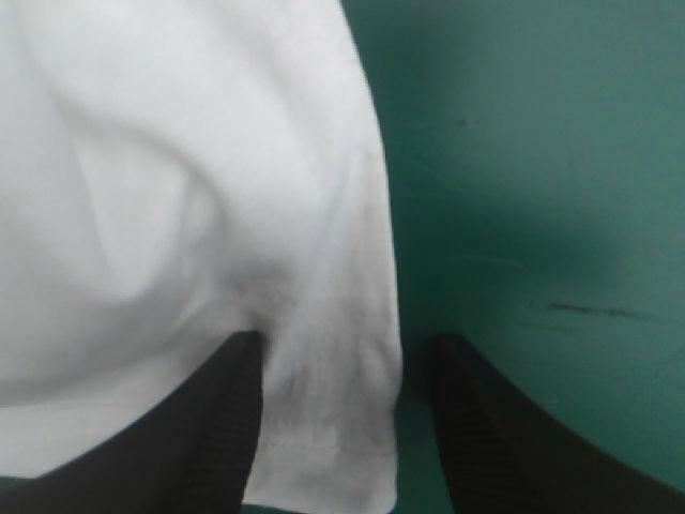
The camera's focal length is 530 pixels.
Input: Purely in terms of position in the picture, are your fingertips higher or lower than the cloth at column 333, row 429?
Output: Higher.
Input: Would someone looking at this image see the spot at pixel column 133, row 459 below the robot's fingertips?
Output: Yes.
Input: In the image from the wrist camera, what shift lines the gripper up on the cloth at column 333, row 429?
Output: 0.3 cm to the left and 1.3 cm down.
